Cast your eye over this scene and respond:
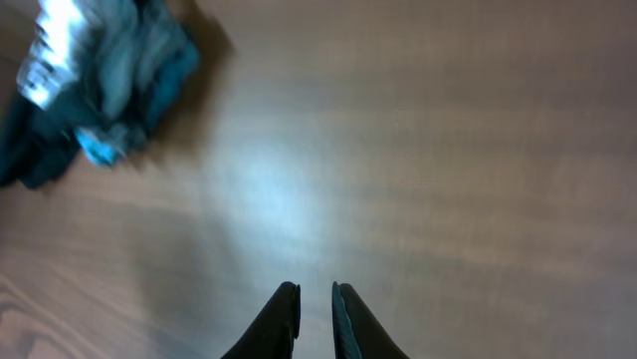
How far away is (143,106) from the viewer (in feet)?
1.510

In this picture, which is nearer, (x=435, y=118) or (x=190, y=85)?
(x=435, y=118)

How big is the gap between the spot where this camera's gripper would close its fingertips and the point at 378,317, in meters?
0.230

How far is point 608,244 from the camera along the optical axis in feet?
0.786

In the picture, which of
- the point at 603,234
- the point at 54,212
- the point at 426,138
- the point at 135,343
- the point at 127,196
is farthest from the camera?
the point at 54,212

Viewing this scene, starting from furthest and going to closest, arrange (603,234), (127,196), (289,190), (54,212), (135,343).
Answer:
(54,212)
(127,196)
(135,343)
(289,190)
(603,234)

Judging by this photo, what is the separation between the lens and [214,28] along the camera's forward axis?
520mm

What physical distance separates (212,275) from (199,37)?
15.11 inches

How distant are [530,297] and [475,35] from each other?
0.826ft

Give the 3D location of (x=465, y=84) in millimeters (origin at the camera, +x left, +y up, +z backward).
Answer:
(-149, 93, -319)

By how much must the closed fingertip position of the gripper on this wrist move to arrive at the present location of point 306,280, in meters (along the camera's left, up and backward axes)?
(0.010, -0.072, -0.242)

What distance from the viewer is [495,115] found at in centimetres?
29.9

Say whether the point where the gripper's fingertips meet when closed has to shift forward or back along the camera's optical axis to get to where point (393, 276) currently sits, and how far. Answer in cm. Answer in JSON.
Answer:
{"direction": "forward", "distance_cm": 20.6}

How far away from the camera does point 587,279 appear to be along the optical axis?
239 millimetres

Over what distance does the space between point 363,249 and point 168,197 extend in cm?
29.8

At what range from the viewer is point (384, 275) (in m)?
0.304

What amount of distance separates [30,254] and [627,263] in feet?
2.706

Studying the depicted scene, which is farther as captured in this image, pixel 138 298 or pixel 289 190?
pixel 138 298

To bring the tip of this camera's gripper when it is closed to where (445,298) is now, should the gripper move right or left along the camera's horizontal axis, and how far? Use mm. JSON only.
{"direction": "right", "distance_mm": 112}

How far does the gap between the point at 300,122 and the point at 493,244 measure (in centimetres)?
24.4

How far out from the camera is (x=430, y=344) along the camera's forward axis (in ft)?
0.894

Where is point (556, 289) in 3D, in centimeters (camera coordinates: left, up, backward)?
(-18.6, -8.5, -24.6)

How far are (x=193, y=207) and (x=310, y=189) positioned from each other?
0.175 m

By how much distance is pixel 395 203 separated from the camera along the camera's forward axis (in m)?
0.318

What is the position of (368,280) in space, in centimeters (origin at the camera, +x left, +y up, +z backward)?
(-5.1, -9.8, -30.9)

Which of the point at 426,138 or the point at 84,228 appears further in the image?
the point at 84,228

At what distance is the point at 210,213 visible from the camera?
0.419 m
